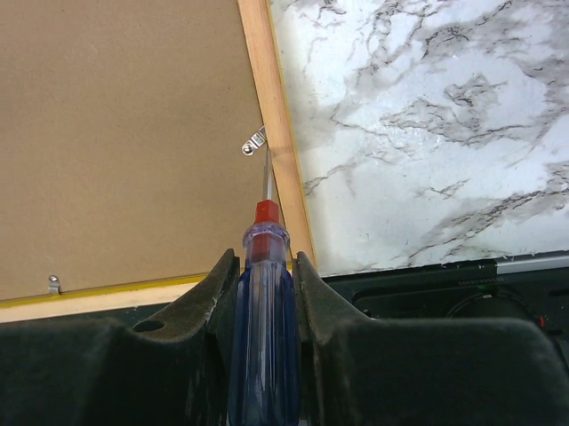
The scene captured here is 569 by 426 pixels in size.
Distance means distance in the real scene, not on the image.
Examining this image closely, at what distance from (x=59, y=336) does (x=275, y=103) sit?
0.189 metres

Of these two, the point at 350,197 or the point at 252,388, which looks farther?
the point at 350,197

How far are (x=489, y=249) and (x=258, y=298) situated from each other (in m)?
0.211

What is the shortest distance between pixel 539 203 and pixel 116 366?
0.281 meters

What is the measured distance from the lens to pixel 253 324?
114 millimetres

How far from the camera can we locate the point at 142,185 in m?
0.238

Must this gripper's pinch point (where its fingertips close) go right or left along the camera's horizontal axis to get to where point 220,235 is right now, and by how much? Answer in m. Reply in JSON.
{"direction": "left", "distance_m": 0.043}

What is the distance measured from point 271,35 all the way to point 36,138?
0.168 meters

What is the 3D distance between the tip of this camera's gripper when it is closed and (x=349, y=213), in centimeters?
11.5

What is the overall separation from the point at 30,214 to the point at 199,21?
0.604 ft

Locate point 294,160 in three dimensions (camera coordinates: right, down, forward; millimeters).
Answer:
(5, -35, 219)

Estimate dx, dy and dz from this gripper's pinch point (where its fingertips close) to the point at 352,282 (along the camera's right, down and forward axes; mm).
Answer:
(57, 33, 125)

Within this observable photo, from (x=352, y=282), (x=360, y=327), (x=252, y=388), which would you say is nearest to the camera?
(x=360, y=327)

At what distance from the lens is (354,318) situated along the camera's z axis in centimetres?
8.0

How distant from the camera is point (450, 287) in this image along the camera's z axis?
271 mm

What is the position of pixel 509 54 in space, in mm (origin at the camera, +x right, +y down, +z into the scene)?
(131, -95, 202)

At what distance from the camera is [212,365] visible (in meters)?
0.080

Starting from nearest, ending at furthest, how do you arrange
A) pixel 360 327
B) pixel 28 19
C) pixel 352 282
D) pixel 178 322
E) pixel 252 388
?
pixel 360 327 < pixel 178 322 < pixel 252 388 < pixel 28 19 < pixel 352 282

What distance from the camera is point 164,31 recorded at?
7.77 inches

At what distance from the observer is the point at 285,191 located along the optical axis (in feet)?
0.746

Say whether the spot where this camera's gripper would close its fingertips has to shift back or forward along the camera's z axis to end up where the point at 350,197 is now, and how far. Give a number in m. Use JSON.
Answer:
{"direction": "forward", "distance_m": 0.096}

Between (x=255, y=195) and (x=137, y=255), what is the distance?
0.342 feet

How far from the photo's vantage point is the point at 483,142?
0.224m

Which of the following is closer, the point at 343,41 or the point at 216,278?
the point at 216,278

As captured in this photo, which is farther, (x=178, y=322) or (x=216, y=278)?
(x=216, y=278)

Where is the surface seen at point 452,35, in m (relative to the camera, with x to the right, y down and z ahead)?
(0.096, -0.104, 0.200)

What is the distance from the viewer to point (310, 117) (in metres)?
0.223
